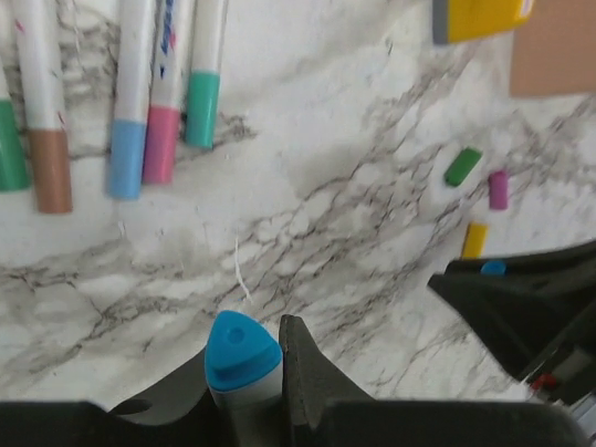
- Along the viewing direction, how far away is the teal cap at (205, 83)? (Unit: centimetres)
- 18.1 centimetres.
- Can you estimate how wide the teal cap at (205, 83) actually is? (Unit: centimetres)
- 1.3 centimetres.
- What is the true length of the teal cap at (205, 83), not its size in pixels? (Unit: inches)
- 1.2 inches.
